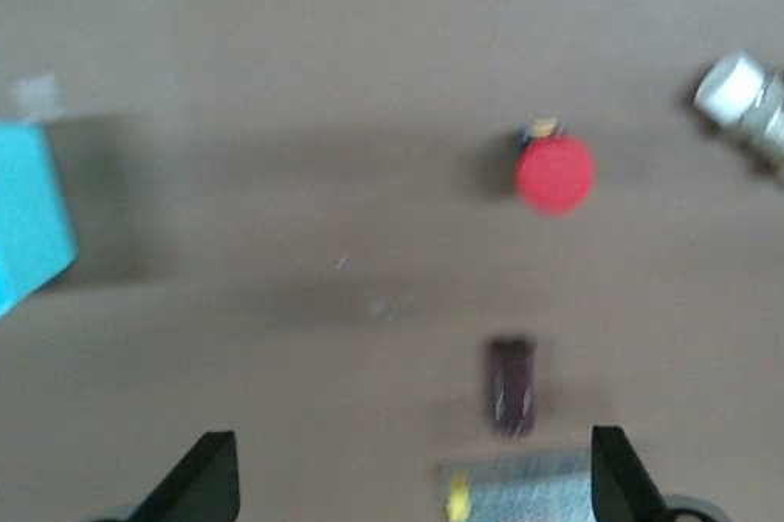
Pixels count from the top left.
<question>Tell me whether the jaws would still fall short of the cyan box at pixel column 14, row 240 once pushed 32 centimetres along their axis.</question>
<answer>No.</answer>
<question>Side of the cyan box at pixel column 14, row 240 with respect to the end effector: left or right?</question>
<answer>I'm going with left.</answer>
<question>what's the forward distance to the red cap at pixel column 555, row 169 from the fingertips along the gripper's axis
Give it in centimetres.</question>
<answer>Approx. 15.0 centimetres.</answer>
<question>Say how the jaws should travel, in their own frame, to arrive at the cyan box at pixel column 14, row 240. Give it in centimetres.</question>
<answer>The gripper should go 24.1 centimetres to the left, 3.3 centimetres up and 17.8 centimetres forward.</answer>
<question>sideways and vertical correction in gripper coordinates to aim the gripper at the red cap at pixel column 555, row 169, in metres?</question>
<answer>The in-plane displacement from the gripper axis to the red cap at pixel column 555, row 169 amounts to 0.061 metres to the right and 0.073 metres up.</answer>
